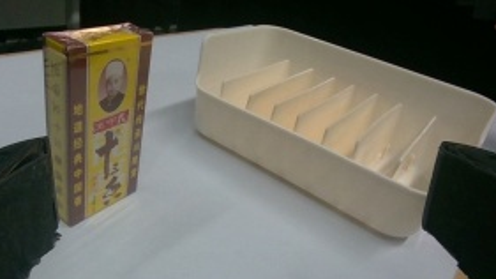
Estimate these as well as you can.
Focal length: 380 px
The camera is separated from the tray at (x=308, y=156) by 30 cm.
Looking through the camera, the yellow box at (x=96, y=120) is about 23 cm away.
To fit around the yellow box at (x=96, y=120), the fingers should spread 6 cm.
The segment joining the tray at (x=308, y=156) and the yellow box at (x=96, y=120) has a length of 16 cm.
